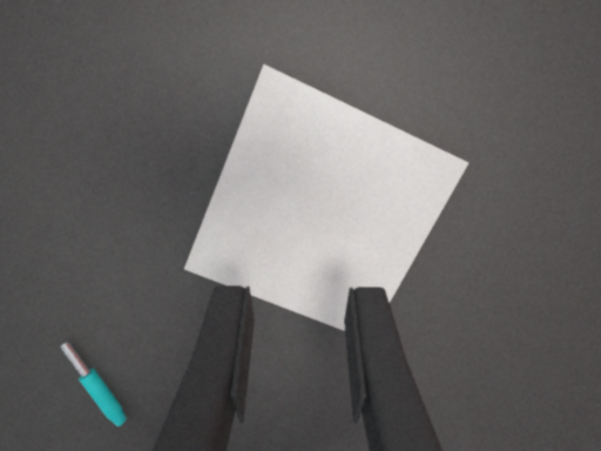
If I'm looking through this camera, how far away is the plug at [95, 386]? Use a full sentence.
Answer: In camera coordinates, the plug at [95, 386] has a depth of 17.0 centimeters.
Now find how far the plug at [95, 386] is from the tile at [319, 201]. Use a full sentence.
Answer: The distance of the tile at [319, 201] from the plug at [95, 386] is about 13.2 centimeters.
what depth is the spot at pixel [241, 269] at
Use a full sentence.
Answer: The spot at pixel [241, 269] has a depth from the camera of 15.5 centimeters.
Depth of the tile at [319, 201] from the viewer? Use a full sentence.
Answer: Looking through the camera, the tile at [319, 201] is about 14.7 centimeters away.
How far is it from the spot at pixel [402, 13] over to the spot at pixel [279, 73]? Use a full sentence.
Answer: The actual distance between the spot at pixel [402, 13] and the spot at pixel [279, 73] is close to 4.9 centimeters.
